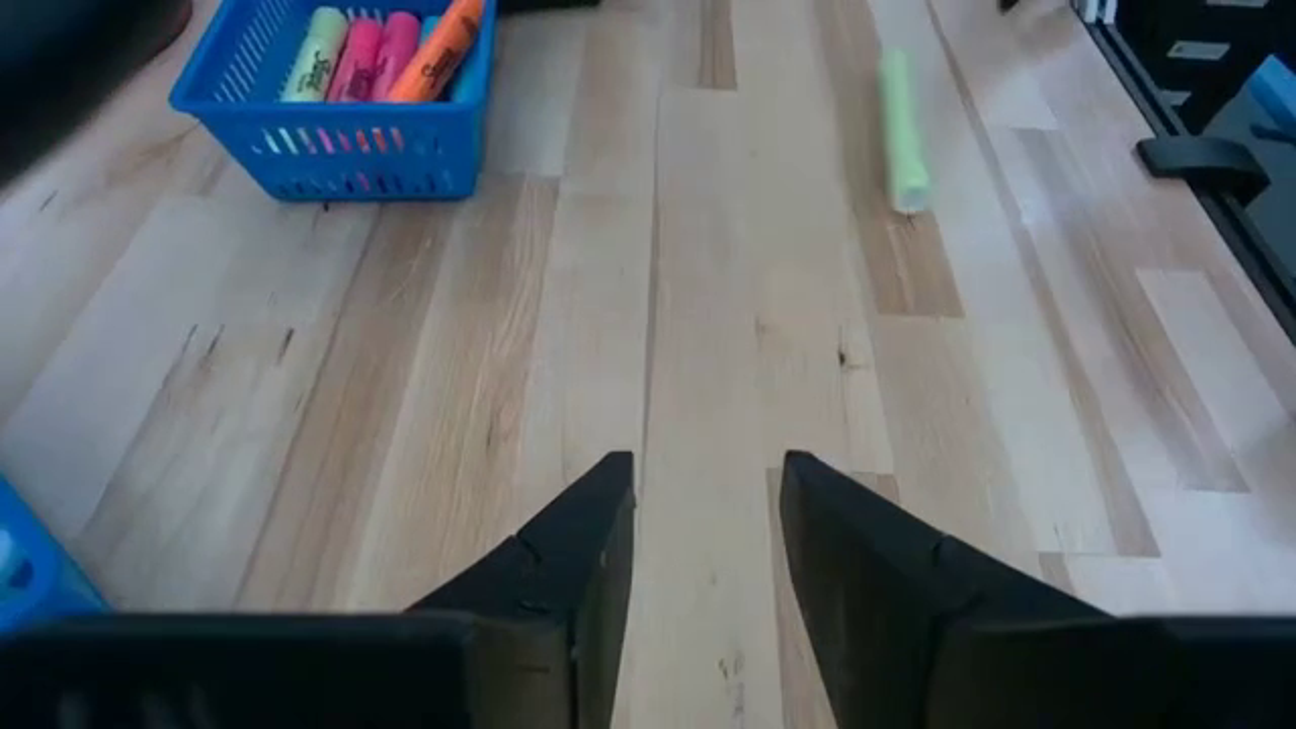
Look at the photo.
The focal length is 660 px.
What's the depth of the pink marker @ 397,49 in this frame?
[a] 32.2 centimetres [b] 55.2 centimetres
a

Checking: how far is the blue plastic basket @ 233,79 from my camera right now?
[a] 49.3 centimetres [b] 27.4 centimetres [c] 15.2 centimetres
b

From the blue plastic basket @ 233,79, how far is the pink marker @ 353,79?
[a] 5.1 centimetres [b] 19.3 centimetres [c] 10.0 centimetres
a

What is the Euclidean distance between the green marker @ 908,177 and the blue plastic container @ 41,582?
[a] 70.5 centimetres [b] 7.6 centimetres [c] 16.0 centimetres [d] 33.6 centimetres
d

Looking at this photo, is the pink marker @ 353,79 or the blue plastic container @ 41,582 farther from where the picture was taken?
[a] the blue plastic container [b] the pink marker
b

